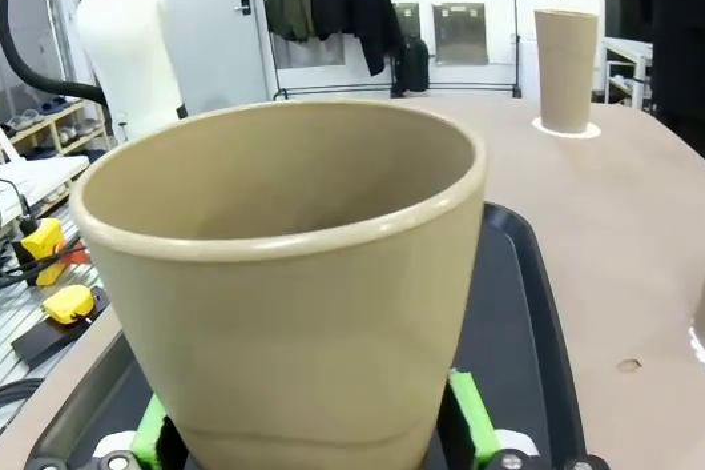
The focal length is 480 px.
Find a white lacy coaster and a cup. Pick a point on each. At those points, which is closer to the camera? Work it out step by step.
White lacy coaster: at (591, 132), depth ≈ 55.3 cm
Cup: at (305, 285), depth ≈ 6.6 cm
Compare the depths: 6.6 < 55.3
Answer: cup
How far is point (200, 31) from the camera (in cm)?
390.6
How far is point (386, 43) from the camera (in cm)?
338.4
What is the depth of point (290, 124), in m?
0.122
